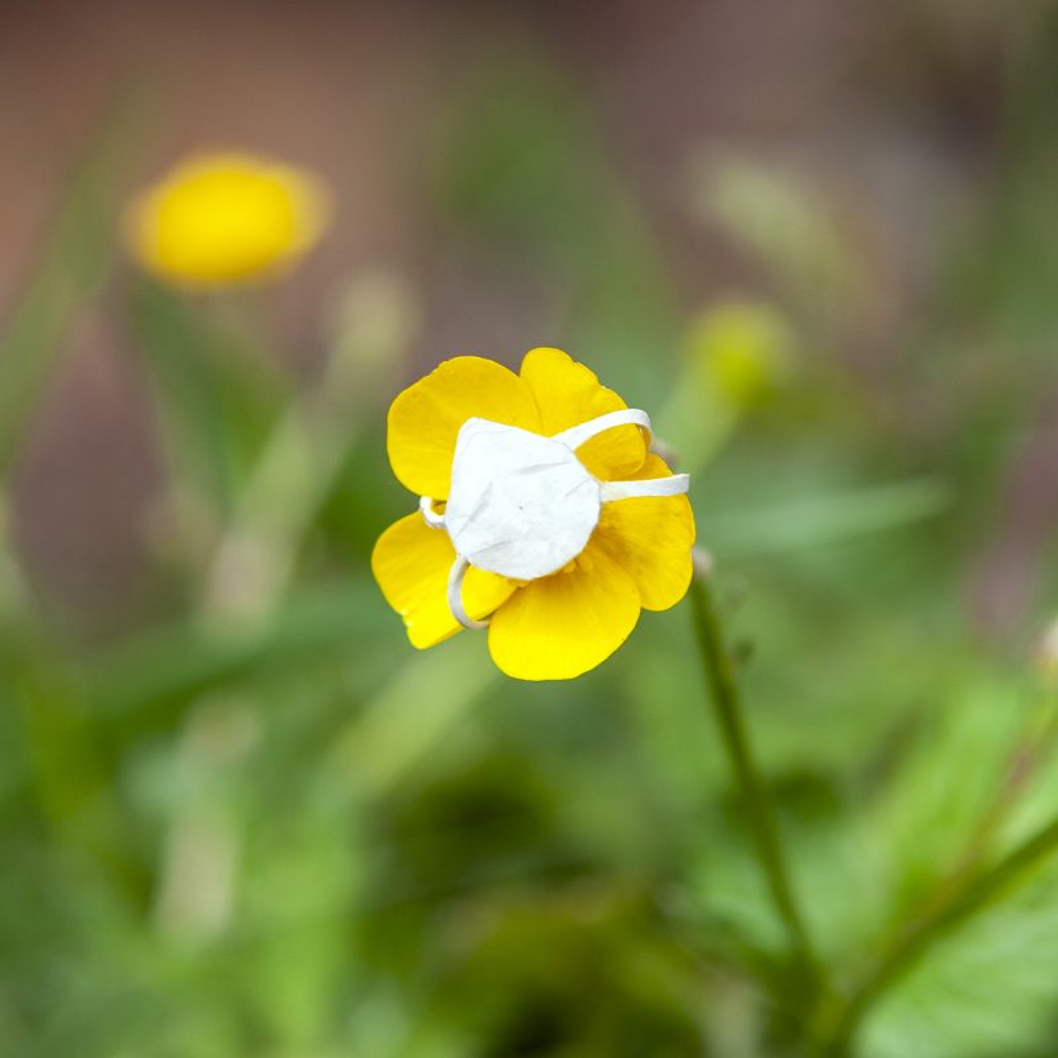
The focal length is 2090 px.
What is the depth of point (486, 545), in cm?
13.4
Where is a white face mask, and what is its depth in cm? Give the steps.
Location: (528, 499)
Opposite edges: (451, 538), (650, 427)
Span in pixels = √((650 - 451)² + (538 - 427)²) = 228 px
Actual span ≈ 1.5 cm
Distance = focal length × actual span / span in pixels = 2090 × 1.5 / 228 = 13.8 cm
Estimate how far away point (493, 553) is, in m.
0.134
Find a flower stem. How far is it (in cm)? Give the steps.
Location: (750, 775)
Opposite edges: (694, 577), (810, 985)
Span in pixels = √((810 - 694)² + (985 - 577)²) = 424 px
Actual span ≈ 3.2 cm
Distance = focal length × actual span / span in pixels = 2090 × 3.2 / 424 = 15.8 cm
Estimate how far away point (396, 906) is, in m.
0.229
